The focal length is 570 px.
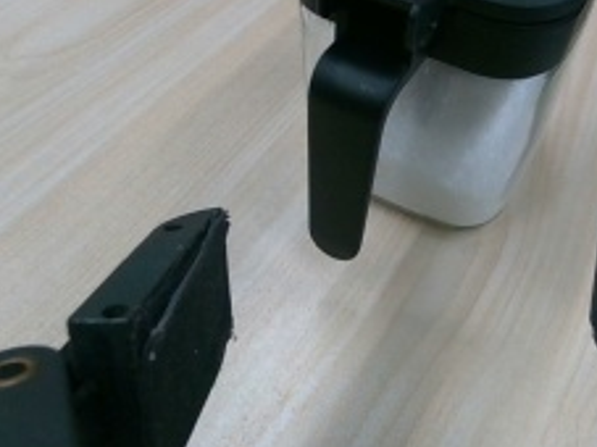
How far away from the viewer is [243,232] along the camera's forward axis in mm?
189

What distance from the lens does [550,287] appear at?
0.169 m

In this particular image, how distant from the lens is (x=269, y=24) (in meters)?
0.251

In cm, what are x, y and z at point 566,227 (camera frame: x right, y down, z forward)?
(8.9, 0.1, 18.1)

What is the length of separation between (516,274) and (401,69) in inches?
3.40

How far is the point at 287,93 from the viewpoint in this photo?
0.225 meters

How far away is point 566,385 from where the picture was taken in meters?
0.151

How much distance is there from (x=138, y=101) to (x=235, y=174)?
0.054m

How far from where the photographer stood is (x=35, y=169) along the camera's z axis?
0.208 m

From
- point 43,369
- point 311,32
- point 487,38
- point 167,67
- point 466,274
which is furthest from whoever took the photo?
point 167,67

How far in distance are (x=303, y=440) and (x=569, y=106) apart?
15.9 centimetres

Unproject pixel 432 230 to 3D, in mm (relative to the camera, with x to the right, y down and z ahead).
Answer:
(44, 2, 184)

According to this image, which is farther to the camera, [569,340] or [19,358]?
[569,340]

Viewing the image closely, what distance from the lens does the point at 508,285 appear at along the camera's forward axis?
171mm

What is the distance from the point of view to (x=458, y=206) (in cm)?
17.1

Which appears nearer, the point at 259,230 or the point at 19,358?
the point at 19,358

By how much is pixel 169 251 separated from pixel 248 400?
85mm

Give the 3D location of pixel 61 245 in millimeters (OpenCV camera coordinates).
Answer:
(-73, 7, 189)

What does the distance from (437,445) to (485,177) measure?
0.075m

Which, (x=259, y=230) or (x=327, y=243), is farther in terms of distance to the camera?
(x=259, y=230)

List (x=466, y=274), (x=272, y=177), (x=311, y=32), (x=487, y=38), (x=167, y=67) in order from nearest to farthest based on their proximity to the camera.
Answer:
1. (x=487, y=38)
2. (x=311, y=32)
3. (x=466, y=274)
4. (x=272, y=177)
5. (x=167, y=67)

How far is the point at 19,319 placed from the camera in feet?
0.572

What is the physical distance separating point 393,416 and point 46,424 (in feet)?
0.361
